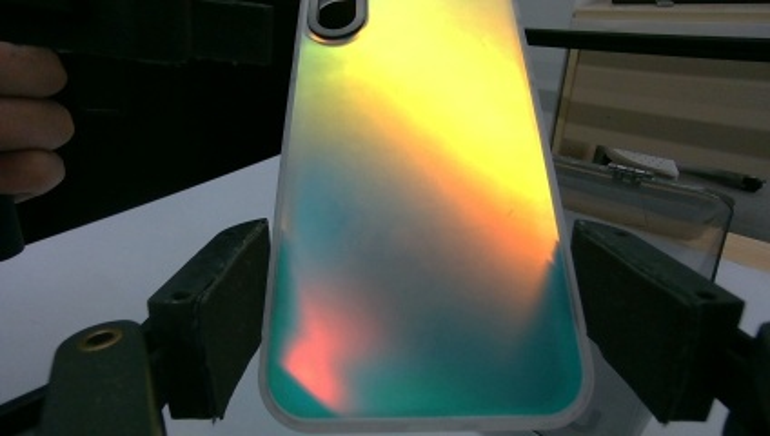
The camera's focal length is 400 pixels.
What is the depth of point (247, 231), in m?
0.088
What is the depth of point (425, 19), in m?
0.143
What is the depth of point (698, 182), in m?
1.719
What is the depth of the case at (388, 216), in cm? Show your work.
Real span: about 7.3 cm
Opposite edges: (275, 216), (562, 216)
Span in the image = 562 - 275 = 287 px
Distance from the camera = focal length * real span / span in the image = 400 * 7.3 / 287 = 10.2 cm
